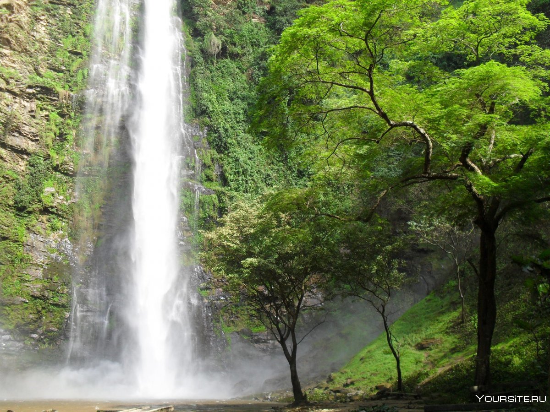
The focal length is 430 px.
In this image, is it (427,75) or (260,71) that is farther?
(260,71)

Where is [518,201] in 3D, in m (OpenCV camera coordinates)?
(4.53, -0.08, 8.00)

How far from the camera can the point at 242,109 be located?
30.1 meters

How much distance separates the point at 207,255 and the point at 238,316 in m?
7.37

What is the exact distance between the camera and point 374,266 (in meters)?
13.9

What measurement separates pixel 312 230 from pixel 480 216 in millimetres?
5334

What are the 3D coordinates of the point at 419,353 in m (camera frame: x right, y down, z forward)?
(5.35, 5.47, 15.87)

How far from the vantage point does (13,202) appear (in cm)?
2077

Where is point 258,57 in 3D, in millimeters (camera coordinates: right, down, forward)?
(-1258, -11188, 32281)

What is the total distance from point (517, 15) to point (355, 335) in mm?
16845

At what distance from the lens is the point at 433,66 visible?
1005 centimetres

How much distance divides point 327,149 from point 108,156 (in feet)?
58.5

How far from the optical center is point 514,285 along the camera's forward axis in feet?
47.2

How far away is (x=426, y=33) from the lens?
29.2 feet

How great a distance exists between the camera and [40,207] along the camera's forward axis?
70.3 feet

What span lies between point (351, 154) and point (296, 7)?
91.0 feet

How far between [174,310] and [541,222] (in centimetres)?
1760

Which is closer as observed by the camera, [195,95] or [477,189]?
[477,189]

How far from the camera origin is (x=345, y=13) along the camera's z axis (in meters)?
7.27

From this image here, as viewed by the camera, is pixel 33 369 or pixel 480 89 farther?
pixel 33 369

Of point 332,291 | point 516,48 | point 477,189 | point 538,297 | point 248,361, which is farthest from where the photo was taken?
point 248,361

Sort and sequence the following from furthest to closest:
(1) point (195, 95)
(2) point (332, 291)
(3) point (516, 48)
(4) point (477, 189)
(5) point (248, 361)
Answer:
1. (1) point (195, 95)
2. (5) point (248, 361)
3. (2) point (332, 291)
4. (3) point (516, 48)
5. (4) point (477, 189)

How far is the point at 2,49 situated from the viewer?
73.5 feet
